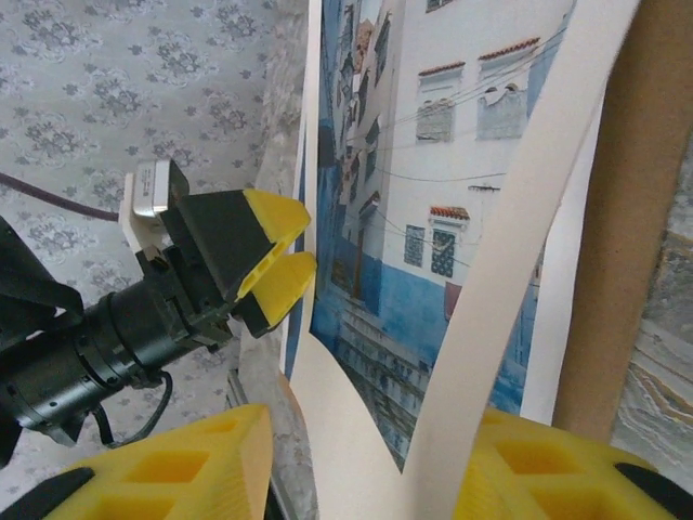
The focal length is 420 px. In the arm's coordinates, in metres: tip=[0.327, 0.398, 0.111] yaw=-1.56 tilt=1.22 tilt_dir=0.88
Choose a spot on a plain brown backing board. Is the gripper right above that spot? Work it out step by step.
Plain brown backing board: at (648, 102)
Spot straight below the gripper: (603, 394)
Error right in the image ≈ 0.028 m
Error up in the image ≈ 0.084 m
Image right, in the arm's axes = (cos(yaw), sin(yaw)) = (cos(-1.56), sin(-1.56)) = (0.011, -1.000)
Image up, in the arm's axes = (-sin(yaw), cos(yaw)) = (1.000, 0.011)
Move = error right · image right + error up · image up = 0.028 · (0.011, -1.000) + 0.084 · (1.000, 0.011) = (0.084, -0.027) m
New position = tip + move = (0.327, 0.398) + (0.084, -0.027) = (0.411, 0.371) m
Distance to move = √(0.084² + (-0.027)²) = 0.088 m
Lined up (within 0.02 m)? 0.088 ≥ 0.02, so no
